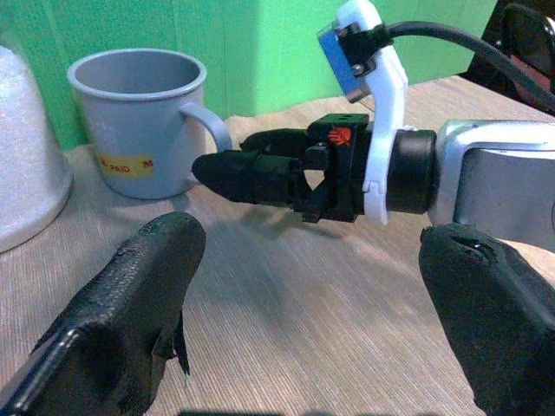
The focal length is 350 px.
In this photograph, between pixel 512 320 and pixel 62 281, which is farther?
pixel 62 281

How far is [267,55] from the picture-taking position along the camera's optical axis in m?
0.323

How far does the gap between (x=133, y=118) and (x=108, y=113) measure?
15 mm

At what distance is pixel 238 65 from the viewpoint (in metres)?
0.314

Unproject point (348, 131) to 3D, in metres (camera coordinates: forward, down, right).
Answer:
(0.183, -0.041, 0.035)

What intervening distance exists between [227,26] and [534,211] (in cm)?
25.5

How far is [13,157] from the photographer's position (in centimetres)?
18.5

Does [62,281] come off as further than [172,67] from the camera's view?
No

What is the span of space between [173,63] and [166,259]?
0.681 feet

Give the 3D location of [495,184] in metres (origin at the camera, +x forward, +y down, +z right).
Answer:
(0.155, -0.012, 0.095)

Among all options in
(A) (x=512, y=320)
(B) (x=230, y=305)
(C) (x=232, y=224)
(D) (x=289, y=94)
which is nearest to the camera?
(A) (x=512, y=320)

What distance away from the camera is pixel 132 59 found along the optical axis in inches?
9.53

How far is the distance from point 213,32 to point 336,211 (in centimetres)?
18.7

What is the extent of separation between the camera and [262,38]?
310 mm

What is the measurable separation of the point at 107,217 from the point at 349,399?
185 mm

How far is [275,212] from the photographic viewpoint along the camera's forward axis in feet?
0.833

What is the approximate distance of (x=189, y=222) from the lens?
0.311 feet

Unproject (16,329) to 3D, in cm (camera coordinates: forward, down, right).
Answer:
(17.8, 6.0, -13.4)

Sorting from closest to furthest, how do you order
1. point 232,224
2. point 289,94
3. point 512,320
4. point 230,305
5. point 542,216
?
point 512,320
point 542,216
point 230,305
point 232,224
point 289,94

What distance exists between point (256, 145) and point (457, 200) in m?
0.127

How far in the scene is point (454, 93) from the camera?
1.488 feet

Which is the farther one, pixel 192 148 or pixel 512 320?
pixel 192 148

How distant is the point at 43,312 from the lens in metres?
0.185
